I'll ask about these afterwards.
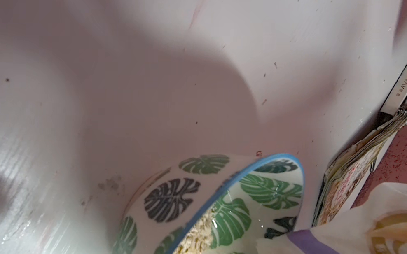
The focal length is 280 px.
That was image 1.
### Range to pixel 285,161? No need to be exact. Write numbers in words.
Five inches

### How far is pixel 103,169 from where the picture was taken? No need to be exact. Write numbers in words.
Five inches

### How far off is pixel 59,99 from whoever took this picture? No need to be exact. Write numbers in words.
Four inches

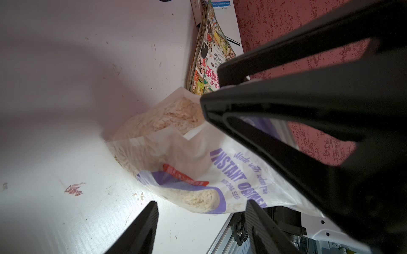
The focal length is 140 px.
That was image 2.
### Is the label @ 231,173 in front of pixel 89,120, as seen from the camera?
Yes

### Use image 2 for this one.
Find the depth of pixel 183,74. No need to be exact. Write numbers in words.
Twelve inches

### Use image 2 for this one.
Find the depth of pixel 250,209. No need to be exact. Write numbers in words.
Three inches

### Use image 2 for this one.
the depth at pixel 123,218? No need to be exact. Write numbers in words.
Eight inches

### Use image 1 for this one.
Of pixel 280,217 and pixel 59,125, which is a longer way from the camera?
Pixel 280,217

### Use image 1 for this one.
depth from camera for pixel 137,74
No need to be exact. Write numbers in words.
Five inches

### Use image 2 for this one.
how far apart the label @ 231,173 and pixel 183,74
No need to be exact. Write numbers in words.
Ten inches

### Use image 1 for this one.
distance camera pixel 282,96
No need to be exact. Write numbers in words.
Nine inches

